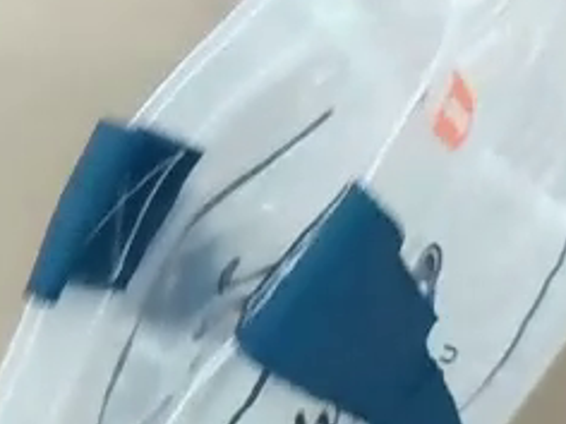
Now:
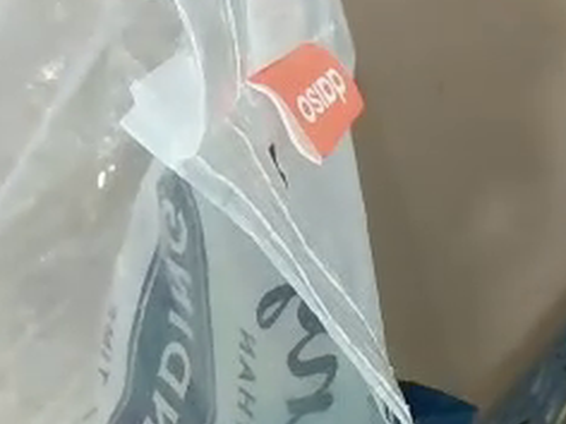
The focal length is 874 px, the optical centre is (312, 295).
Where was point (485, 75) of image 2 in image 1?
out of view
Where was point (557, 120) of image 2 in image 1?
out of view
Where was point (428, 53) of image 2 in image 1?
out of view
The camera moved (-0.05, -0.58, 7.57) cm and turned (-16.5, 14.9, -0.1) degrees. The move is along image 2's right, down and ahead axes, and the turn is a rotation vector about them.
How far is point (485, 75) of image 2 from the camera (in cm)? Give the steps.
Match in image 1: out of view, so can't triangulate
Depth ≈ 34.3 cm
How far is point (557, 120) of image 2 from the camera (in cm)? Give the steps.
Match in image 1: out of view, so can't triangulate
Depth ≈ 34.6 cm
